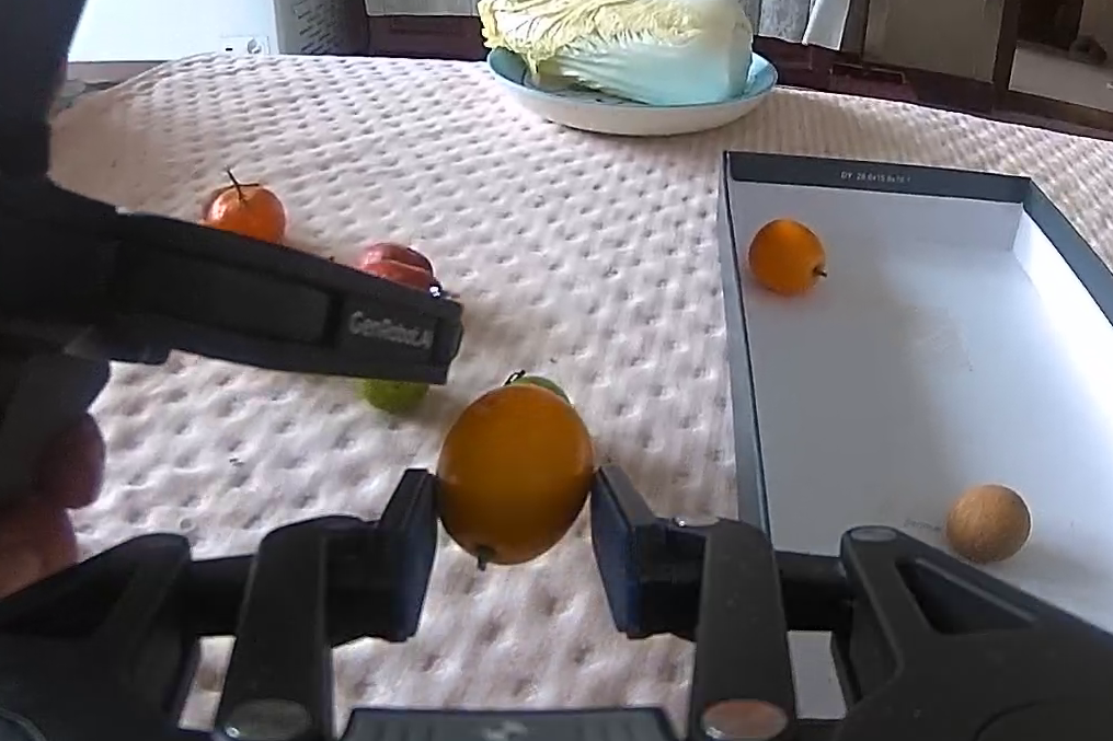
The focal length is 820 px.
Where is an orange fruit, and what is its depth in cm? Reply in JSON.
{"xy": [516, 458], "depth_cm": 12.7}
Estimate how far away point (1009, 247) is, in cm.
37.8
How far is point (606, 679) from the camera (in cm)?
19.6
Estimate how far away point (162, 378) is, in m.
0.309
